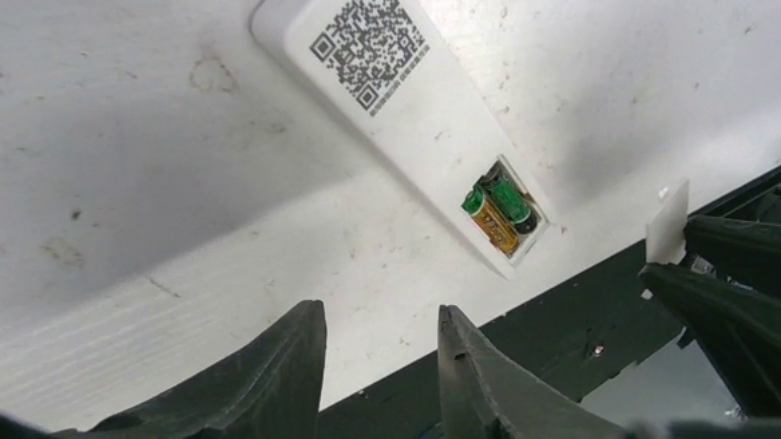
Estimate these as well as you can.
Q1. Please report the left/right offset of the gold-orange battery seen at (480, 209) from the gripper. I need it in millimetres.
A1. 33 right

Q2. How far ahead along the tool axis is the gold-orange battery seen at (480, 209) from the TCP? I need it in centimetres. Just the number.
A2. 6.1

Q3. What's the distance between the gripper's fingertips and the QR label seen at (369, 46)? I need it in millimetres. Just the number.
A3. 68

